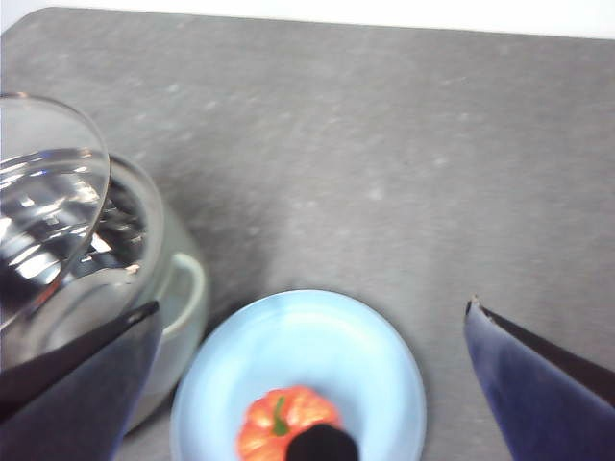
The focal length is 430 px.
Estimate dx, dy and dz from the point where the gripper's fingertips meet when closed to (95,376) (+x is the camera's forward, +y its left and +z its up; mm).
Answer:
(-41, 47, -6)

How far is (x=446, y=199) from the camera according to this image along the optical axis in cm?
47.7

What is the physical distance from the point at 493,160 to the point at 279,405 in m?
0.361

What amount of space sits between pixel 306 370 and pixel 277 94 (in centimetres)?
39.6

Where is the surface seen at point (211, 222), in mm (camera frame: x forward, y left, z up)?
(497, 119, 8)

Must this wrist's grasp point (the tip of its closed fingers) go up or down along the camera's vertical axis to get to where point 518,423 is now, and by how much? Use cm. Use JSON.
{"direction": "down", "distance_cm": 2.0}

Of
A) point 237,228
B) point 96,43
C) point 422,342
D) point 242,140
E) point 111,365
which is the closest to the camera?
point 111,365

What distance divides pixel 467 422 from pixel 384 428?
0.066 m

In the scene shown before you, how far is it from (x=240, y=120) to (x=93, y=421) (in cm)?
53.9

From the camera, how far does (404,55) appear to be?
0.635m

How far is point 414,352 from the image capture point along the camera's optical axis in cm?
38.5

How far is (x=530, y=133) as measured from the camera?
0.516 meters

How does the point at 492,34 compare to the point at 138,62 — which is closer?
the point at 492,34

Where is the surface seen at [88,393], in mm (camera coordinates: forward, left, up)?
(91, 47, -34)

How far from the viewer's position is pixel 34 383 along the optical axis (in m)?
0.080

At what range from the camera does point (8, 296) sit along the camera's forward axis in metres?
0.412

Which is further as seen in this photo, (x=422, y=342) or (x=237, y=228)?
(x=237, y=228)

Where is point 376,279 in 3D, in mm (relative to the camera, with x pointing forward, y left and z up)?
(431, -61, -50)

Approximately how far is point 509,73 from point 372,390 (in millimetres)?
460

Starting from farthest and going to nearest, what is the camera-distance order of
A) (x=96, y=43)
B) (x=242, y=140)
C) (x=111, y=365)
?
(x=96, y=43), (x=242, y=140), (x=111, y=365)

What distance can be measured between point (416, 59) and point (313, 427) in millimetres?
523

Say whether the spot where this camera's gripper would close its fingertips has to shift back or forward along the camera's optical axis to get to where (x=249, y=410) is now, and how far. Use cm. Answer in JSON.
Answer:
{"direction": "forward", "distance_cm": 18.8}

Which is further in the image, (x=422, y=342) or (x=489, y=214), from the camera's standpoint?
(x=489, y=214)

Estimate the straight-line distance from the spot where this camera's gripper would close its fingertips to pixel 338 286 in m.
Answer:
0.300

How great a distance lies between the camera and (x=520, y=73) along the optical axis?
582mm

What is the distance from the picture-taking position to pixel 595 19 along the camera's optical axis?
59.1 centimetres

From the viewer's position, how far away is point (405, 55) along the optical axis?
0.635 metres
